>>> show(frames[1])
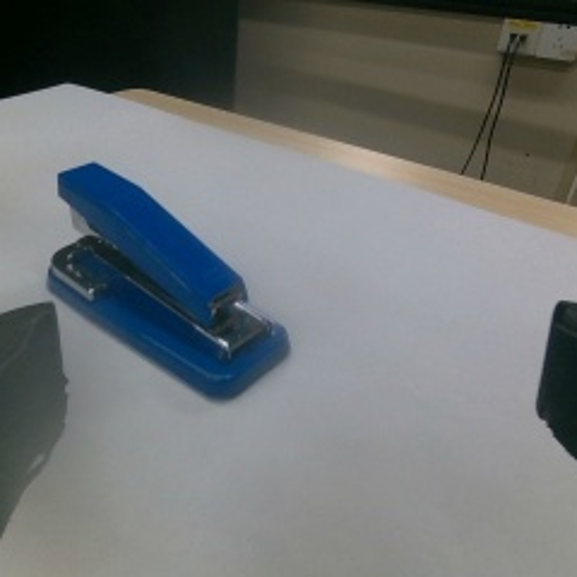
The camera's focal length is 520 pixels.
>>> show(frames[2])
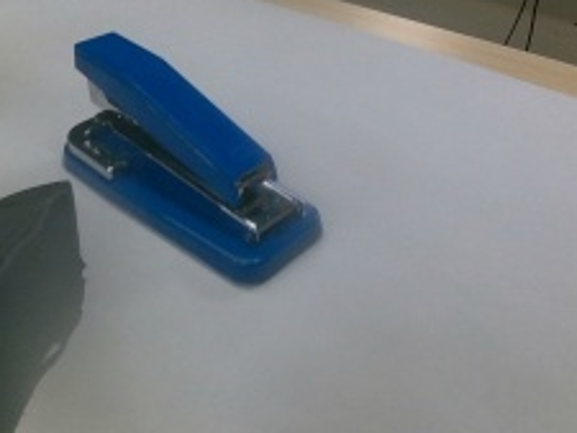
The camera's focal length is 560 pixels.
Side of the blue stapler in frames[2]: left.
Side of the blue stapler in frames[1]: left.
